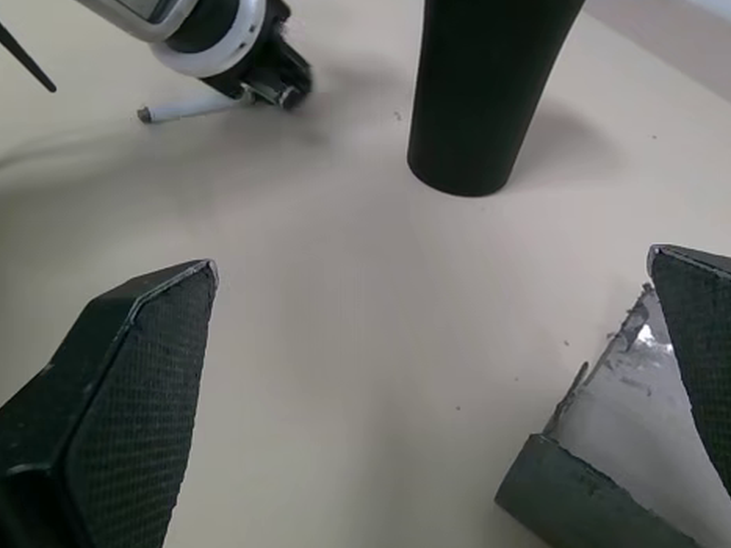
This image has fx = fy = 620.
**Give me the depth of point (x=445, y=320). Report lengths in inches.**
10.3 in.

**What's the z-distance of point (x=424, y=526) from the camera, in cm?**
19.2 cm.

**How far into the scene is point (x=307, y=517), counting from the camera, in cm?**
19.0 cm.

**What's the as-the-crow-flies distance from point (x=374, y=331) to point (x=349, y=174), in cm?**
11.4 cm.

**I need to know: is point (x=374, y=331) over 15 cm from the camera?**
Yes.

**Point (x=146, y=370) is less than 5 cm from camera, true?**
No.

